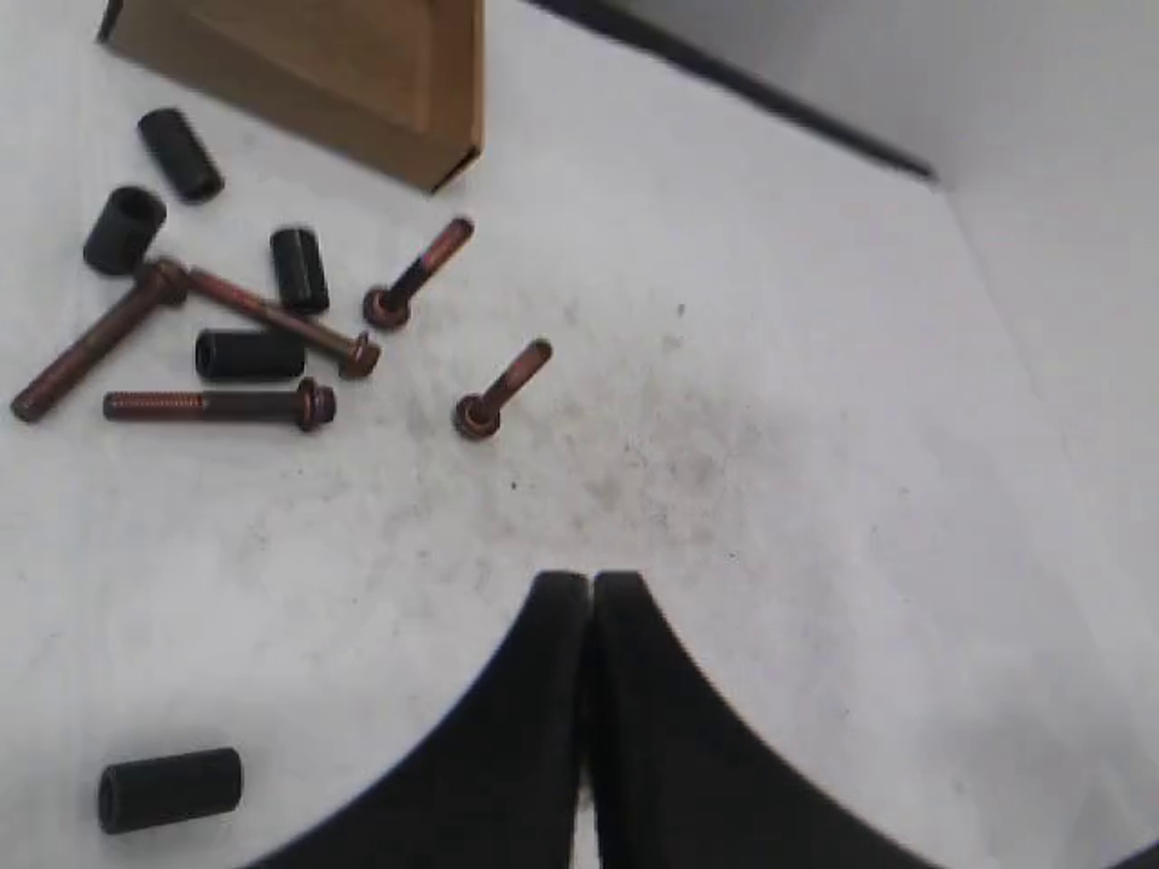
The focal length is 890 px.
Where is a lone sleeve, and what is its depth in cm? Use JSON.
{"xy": [169, 788], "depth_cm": 24.0}
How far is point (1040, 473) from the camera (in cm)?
76.0
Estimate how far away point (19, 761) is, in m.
0.23
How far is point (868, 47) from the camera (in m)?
1.00
